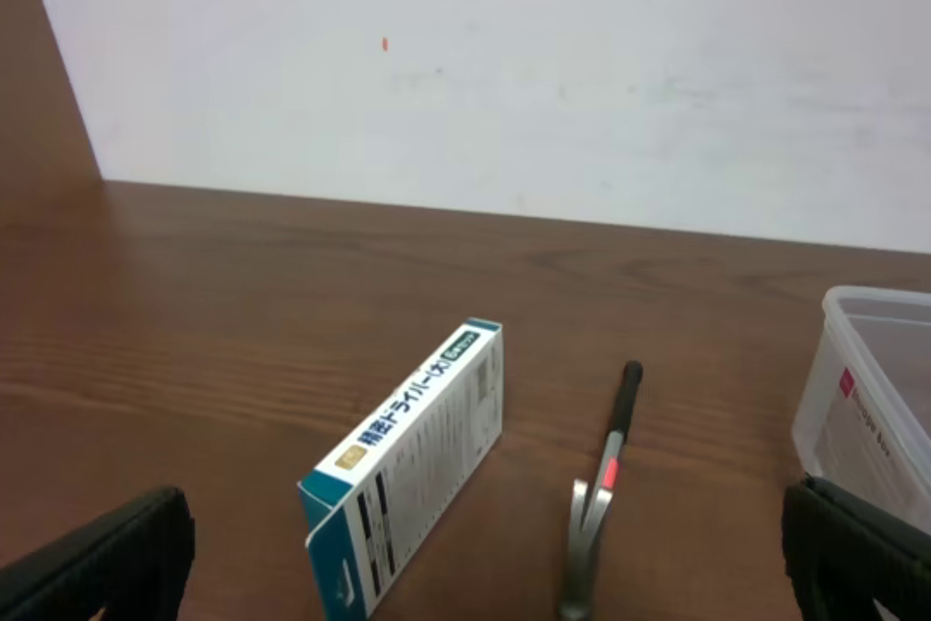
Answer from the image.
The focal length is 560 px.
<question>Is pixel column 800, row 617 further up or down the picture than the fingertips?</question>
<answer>Down.</answer>
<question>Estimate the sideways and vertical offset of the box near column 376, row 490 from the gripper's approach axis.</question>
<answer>Left: 5.0 cm / down: 9.0 cm.</answer>
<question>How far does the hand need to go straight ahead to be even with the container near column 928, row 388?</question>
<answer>19.4 cm.</answer>
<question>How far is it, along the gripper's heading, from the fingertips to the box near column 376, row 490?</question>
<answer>9.7 cm.</answer>
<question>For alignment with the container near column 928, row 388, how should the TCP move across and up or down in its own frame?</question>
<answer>Right: 24.2 cm / down: 10.7 cm.</answer>
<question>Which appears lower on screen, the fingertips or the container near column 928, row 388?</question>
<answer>The fingertips.</answer>
